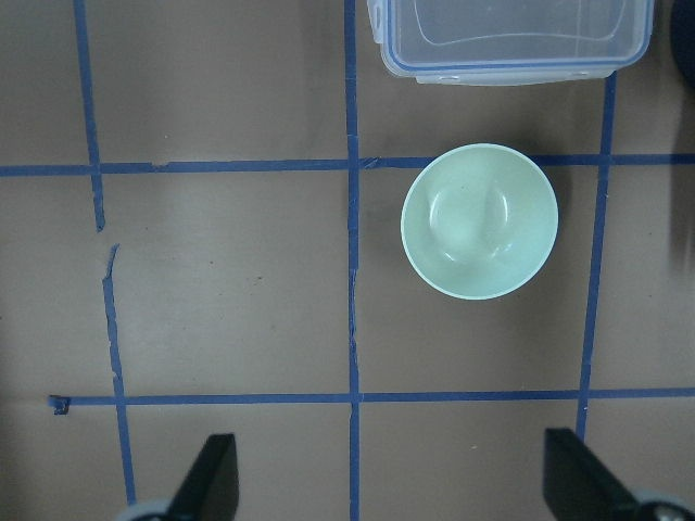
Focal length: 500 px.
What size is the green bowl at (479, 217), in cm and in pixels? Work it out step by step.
Physical size: about 13.3 cm
Edges: (401, 221), (557, 221)
Size in the image = 557 - 401 = 156 px
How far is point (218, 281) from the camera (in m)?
0.497
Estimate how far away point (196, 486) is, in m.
0.116
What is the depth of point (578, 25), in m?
0.380
